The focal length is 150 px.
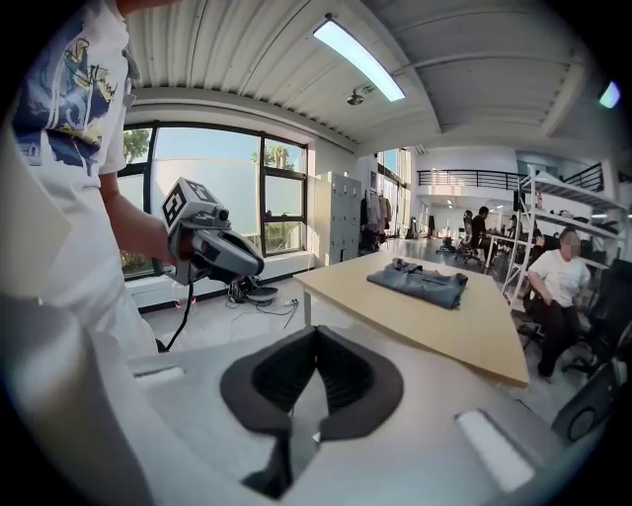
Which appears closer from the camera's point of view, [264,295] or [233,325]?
[233,325]

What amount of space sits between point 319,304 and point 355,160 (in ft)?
11.050

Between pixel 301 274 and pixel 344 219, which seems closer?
pixel 301 274

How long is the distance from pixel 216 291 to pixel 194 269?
211.4 centimetres

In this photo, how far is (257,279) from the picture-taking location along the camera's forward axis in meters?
2.182

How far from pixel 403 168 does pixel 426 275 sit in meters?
7.096

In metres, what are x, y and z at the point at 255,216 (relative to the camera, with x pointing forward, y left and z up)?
(2.383, 1.065, 0.617)

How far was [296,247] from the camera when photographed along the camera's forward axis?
312.4 centimetres

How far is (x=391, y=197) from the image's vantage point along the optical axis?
17.426 ft

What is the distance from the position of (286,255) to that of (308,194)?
1270mm

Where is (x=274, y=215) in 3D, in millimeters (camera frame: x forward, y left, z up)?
(2573, 789, 670)

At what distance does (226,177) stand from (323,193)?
1.610m

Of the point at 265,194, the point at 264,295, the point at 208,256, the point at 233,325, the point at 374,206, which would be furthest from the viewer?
the point at 374,206

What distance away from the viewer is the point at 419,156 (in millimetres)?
5697

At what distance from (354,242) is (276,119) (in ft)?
8.692

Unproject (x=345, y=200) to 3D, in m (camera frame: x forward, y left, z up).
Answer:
(2.626, -0.496, 0.976)

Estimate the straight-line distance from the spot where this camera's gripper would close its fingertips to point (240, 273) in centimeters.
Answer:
14.4

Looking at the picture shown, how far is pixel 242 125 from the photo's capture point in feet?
5.764

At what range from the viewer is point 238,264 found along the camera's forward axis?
0.196 m

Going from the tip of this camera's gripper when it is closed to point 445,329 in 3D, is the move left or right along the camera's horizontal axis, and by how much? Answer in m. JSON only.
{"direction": "right", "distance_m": 0.398}

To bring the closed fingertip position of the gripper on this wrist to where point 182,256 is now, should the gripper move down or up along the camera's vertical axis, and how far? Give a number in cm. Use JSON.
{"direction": "up", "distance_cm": 4.8}

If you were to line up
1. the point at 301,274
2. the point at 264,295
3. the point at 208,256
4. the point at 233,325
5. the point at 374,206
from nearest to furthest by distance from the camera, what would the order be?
the point at 208,256, the point at 301,274, the point at 233,325, the point at 264,295, the point at 374,206

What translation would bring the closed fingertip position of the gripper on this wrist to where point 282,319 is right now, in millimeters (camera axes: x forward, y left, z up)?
(1427, 378, -675)

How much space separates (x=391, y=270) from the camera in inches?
31.12

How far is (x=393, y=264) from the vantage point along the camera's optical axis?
89.2cm

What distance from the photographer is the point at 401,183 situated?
18.361ft
